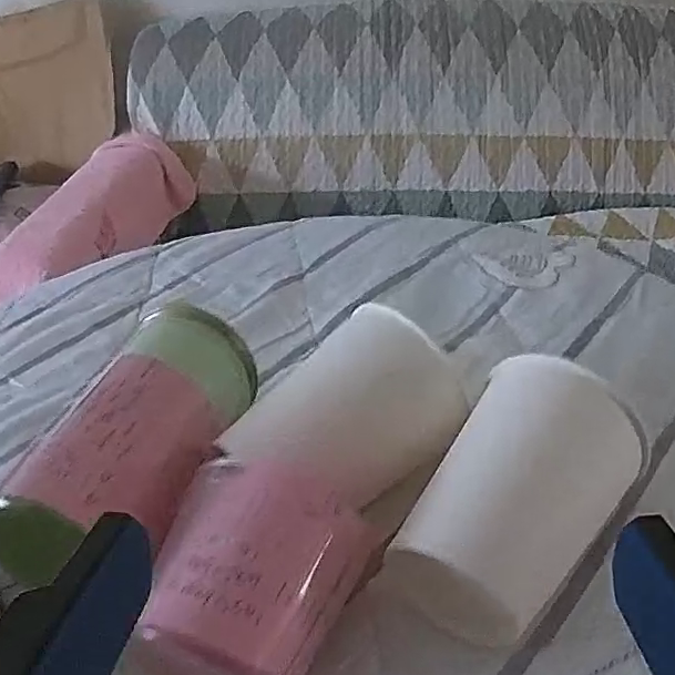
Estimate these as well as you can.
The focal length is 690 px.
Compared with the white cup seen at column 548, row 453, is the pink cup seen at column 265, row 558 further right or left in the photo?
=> left
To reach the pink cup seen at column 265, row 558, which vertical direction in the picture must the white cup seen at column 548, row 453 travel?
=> down
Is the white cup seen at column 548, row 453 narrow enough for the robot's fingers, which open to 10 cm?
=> yes
